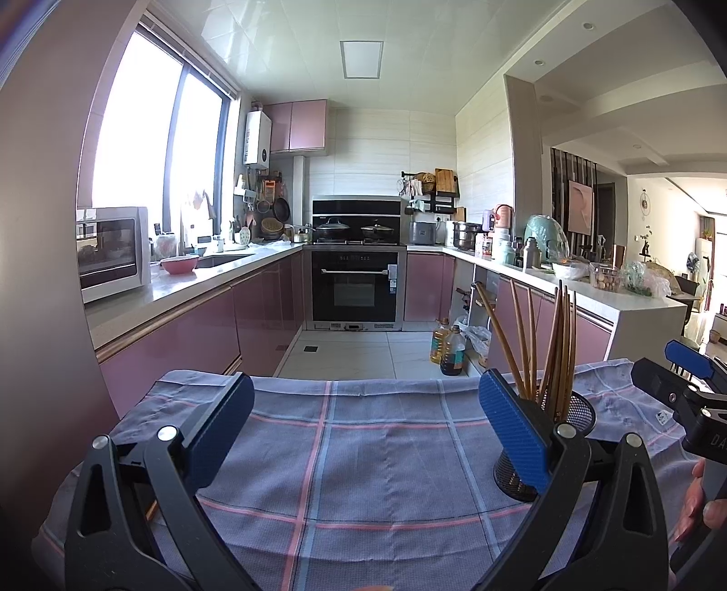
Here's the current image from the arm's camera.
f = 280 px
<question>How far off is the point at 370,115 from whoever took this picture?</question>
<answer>2563 mm</answer>
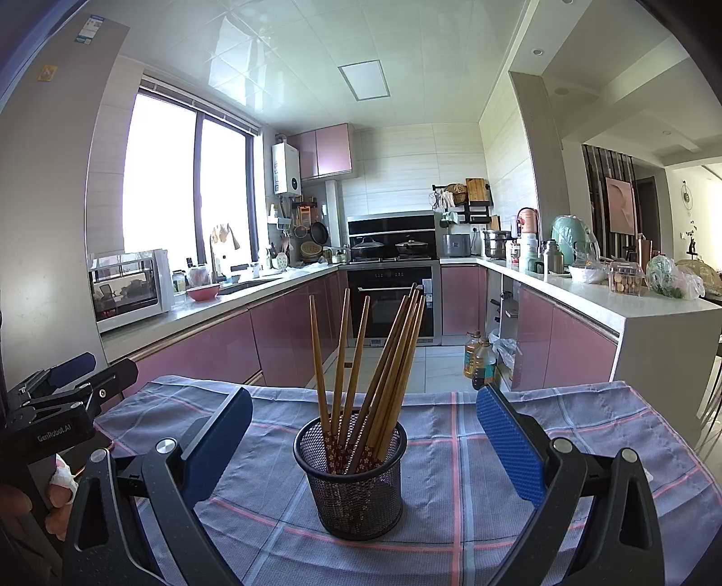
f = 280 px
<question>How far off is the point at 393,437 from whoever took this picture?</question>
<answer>211 mm</answer>
